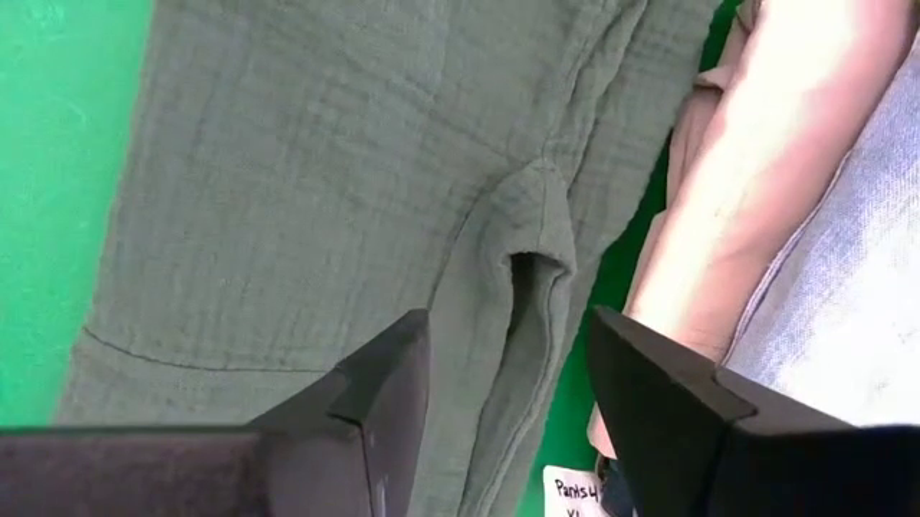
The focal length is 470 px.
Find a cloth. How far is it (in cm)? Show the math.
Location: (360, 187)
Edge pixels: (131, 145), (597, 268)
Apparent size = √((597 − 131)² + (268 − 145)²) = 482 px
Physical size ≈ 20.2 cm
Distance from the camera = focal length × physical size / apparent size = 470 × 20.2 / 482 = 19.7 cm
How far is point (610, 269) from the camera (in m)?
0.249
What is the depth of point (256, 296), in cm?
18.8
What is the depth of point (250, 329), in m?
0.191
